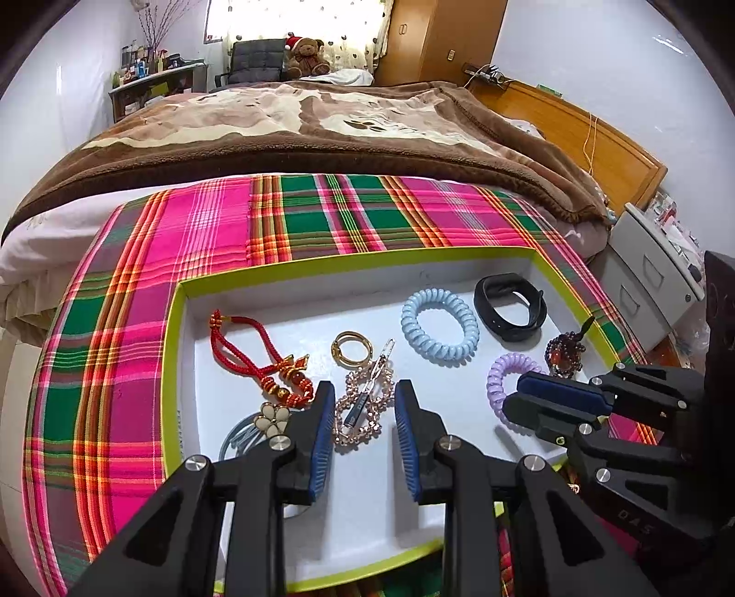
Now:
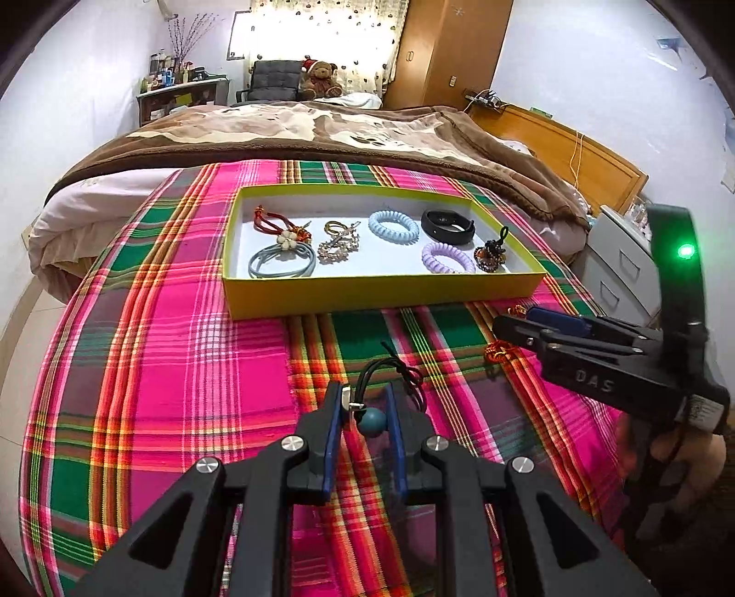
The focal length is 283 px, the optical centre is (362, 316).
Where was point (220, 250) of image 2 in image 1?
hidden
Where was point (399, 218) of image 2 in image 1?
[446, 300]
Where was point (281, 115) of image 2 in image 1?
[262, 99]
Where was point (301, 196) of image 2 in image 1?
[290, 281]
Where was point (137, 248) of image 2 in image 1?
[64, 396]
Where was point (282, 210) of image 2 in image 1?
[258, 307]
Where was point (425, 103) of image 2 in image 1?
[422, 78]
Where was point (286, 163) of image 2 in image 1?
[261, 182]
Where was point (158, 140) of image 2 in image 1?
[115, 149]
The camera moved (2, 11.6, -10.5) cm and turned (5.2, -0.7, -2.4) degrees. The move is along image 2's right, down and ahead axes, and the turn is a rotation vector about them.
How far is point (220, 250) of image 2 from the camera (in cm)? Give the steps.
Same point in image 1: hidden, so can't triangulate
Depth ≈ 21.7 cm
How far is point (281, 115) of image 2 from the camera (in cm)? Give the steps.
Same point in image 1: (262, 99)
Lens distortion: too large to triangulate
Depth ≈ 99.5 cm
